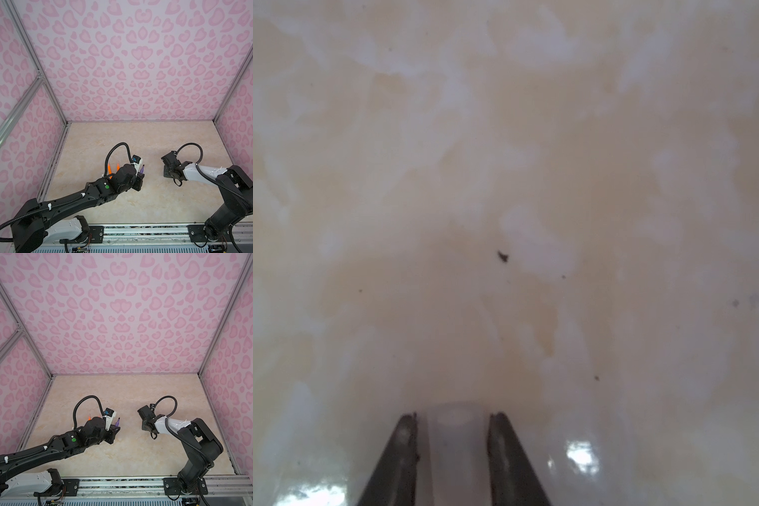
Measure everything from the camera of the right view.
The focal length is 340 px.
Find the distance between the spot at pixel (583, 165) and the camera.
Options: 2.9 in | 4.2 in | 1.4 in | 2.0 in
4.2 in
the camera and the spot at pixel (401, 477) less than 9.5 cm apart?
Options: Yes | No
Yes
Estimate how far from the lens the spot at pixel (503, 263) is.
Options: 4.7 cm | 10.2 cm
10.2 cm
